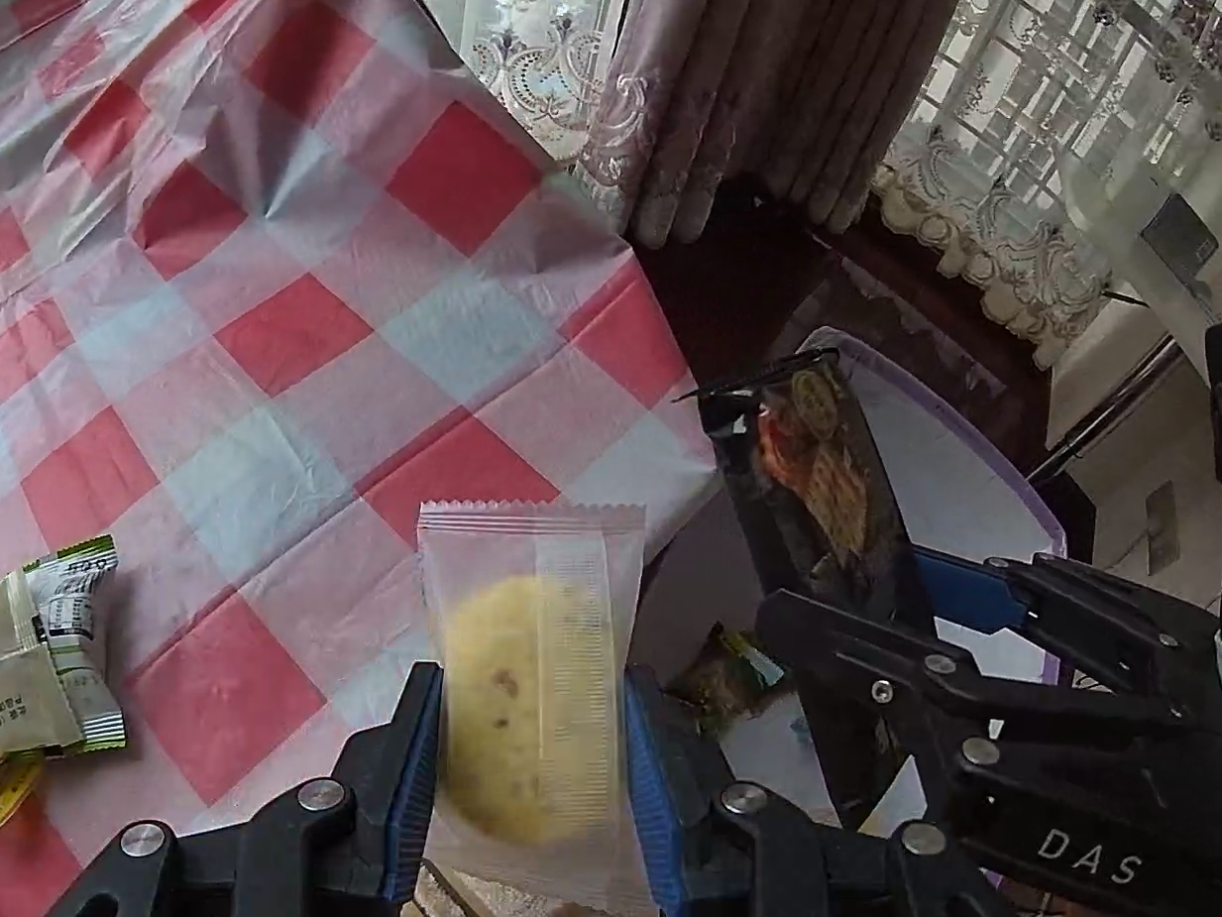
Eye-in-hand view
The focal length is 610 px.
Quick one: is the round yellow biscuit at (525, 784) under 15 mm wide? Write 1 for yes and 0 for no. 0
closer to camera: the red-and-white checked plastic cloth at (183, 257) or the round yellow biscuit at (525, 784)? round yellow biscuit
